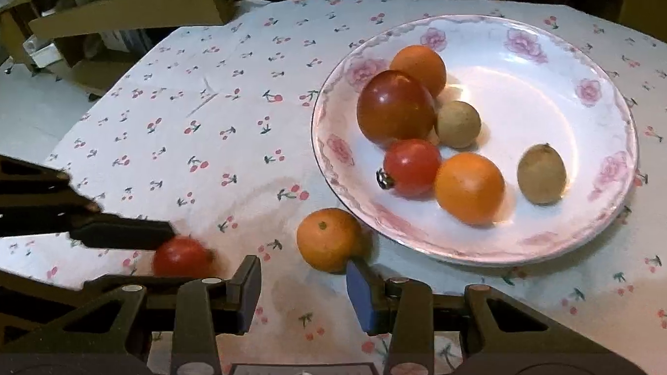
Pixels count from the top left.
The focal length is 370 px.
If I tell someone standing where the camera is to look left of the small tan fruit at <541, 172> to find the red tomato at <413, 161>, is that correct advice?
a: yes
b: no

a

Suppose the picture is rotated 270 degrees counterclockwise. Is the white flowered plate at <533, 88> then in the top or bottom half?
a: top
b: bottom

b

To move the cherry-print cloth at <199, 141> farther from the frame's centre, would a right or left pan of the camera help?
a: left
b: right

b

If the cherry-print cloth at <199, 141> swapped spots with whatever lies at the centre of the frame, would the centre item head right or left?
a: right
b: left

b

